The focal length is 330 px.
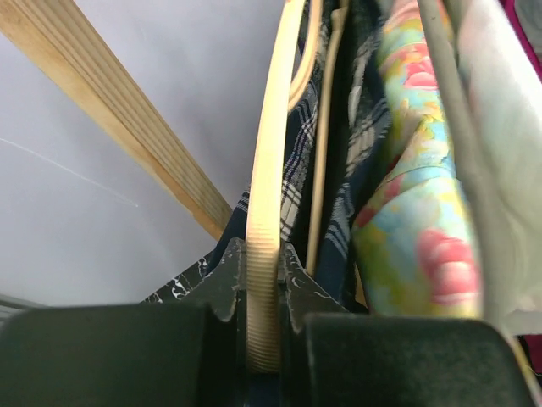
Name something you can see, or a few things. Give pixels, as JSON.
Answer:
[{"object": "pale curved wooden hanger", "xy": [271, 153]}]

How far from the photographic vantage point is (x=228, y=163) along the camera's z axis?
534mm

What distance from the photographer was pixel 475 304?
13.7 cm

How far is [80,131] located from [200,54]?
16.1 centimetres

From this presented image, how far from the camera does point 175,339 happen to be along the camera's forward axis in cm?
4.4

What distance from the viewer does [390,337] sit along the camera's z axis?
0.105ft

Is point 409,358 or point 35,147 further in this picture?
point 35,147

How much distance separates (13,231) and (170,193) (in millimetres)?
257

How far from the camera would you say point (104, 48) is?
8.31 inches

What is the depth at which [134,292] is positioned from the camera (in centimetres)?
64.4

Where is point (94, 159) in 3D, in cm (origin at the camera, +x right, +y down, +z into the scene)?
(-21.5, -5.6, 39.6)

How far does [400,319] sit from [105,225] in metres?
0.516

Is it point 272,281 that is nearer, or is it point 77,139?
point 272,281

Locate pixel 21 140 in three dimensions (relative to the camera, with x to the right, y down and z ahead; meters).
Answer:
(-0.257, -0.068, 0.335)

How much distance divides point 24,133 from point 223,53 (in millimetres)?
232

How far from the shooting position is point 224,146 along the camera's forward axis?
504 mm

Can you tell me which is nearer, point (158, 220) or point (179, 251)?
point (158, 220)

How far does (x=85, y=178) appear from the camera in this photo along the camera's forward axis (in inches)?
16.01
